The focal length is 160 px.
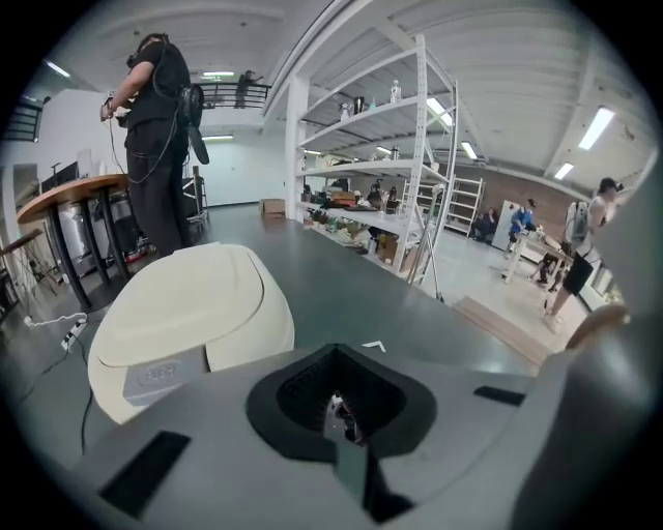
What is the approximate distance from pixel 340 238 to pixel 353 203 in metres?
0.500

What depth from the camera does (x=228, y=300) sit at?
0.127 metres

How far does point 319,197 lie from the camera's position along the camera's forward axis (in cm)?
200.7

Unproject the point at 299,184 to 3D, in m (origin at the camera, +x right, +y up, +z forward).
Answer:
(-0.528, 1.290, 2.255)

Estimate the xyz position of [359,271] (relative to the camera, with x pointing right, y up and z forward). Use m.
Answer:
(0.177, -0.033, 1.040)

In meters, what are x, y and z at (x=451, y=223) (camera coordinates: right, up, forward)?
(4.262, 1.596, 4.790)

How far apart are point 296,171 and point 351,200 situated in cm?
99.1

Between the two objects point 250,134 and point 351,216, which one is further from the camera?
point 250,134

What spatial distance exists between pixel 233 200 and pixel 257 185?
93.9 cm

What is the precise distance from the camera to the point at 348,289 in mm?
855

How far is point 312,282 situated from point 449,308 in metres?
0.778

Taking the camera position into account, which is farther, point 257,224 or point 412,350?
point 257,224

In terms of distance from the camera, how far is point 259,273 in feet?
0.580

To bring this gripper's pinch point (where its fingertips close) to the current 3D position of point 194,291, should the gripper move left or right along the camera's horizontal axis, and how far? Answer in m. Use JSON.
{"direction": "left", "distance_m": 0.154}

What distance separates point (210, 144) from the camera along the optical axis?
10.743 feet

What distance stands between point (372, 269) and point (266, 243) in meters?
1.016

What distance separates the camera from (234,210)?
11.387 ft

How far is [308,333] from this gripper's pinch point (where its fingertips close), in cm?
52.6

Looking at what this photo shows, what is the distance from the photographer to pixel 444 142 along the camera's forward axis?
342.1 cm

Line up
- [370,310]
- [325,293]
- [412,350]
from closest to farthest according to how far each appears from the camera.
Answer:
[412,350], [370,310], [325,293]

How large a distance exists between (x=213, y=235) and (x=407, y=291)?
2127 millimetres

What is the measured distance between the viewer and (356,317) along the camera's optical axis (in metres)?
0.670

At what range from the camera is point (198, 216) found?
180.7 centimetres

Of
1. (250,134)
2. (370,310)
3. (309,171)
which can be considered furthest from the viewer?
(250,134)

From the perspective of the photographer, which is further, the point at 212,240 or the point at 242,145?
the point at 242,145

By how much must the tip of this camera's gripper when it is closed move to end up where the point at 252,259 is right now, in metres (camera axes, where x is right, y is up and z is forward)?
(-0.126, 0.064, 0.101)

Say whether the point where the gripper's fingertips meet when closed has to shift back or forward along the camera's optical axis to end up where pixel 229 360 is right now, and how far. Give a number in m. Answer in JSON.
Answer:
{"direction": "back", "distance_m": 0.023}
